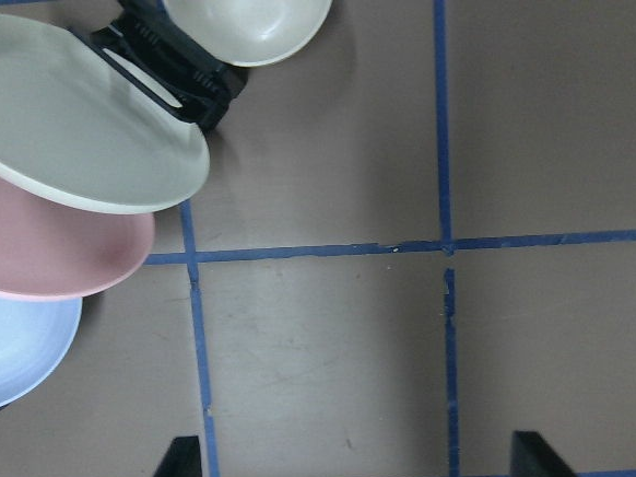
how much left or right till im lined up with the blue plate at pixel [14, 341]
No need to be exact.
29 cm left
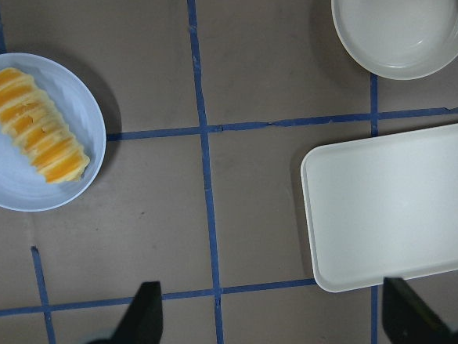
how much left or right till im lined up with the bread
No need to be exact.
27 cm left
